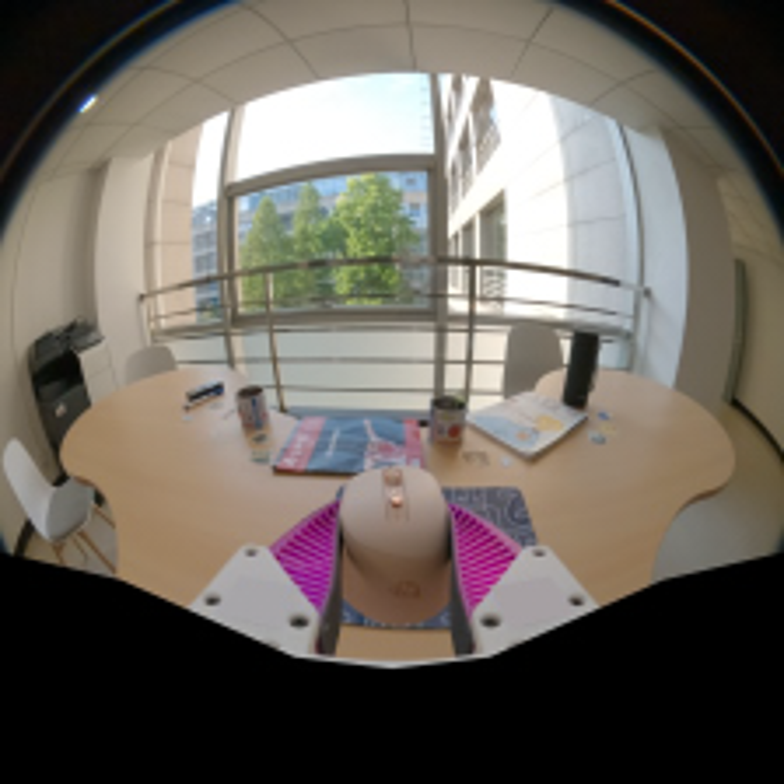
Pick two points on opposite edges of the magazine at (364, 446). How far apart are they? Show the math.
Actual size ≈ 27.8 cm
Edge pixels: (285, 446), (421, 446)
Size in the image = 421 − 285 = 136 px
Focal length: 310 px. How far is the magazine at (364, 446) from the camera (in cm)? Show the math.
Distance from the camera = focal length × actual size ÷ size in the image = 310 × 27.8 ÷ 136 = 63.4 cm
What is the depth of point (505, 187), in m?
2.10
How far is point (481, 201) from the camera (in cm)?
207.7
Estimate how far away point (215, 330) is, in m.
2.14
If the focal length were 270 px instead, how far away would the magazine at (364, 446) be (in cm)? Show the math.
Distance from the camera = focal length × actual size ÷ size in the image = 270 × 27.8 ÷ 136 = 55.2 cm
